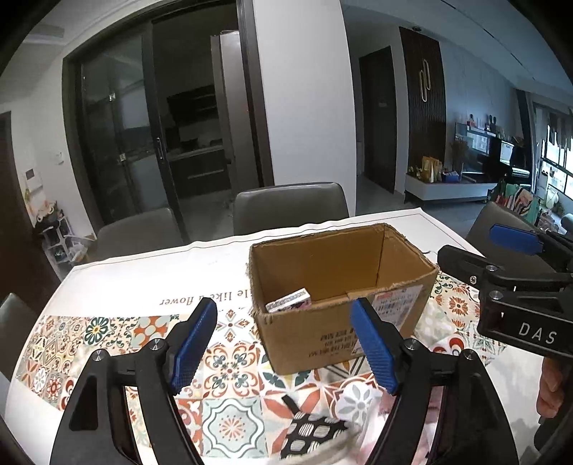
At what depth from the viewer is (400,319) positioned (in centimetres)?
25.5

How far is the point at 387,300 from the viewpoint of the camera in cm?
22.4

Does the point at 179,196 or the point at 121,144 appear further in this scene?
the point at 179,196

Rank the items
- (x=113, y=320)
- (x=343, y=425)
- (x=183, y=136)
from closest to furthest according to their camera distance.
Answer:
(x=343, y=425) < (x=113, y=320) < (x=183, y=136)

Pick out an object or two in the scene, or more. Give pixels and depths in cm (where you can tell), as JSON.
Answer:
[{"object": "small printed carton", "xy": [288, 301], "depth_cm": 33.5}, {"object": "black-and-white patterned cloth", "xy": [311, 434]}, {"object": "open cardboard box", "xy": [343, 286], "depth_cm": 39.3}]

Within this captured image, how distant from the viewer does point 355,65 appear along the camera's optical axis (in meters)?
2.479

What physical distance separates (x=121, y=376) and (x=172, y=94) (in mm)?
3703

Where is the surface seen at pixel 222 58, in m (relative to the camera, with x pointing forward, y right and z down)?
(1.071, -0.421, -1.268)

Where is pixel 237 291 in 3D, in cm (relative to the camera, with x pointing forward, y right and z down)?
(45.5, -9.8, 10.3)

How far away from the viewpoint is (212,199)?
304.1 cm

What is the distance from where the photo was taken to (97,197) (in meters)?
1.290

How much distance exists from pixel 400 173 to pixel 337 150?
62.48 inches

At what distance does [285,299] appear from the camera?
0.338 meters

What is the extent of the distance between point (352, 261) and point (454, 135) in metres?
3.066

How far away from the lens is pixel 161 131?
1172 millimetres

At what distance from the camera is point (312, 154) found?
4.370ft

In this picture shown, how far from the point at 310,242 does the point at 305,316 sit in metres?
0.146

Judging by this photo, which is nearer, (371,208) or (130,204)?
(130,204)
